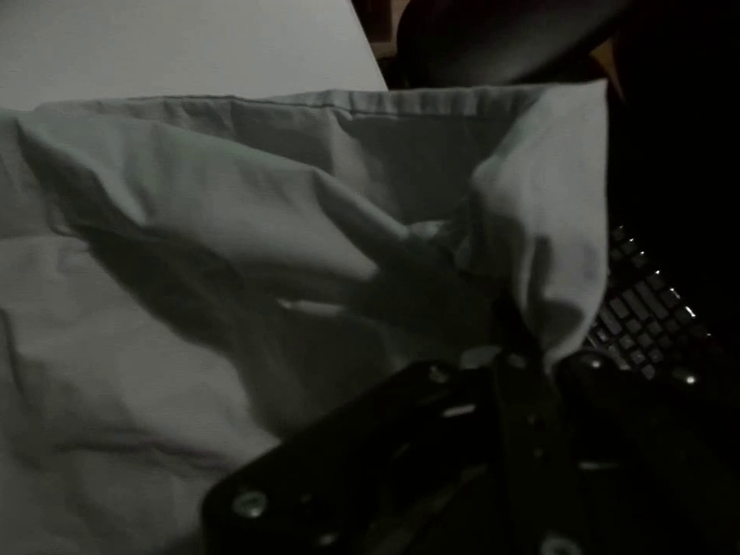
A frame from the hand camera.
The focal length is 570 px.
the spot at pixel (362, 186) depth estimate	8.1 in
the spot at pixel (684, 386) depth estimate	4.4 in
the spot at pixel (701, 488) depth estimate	3.0 in
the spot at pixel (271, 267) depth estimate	8.2 in
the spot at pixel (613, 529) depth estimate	3.1 in
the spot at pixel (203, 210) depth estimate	8.5 in
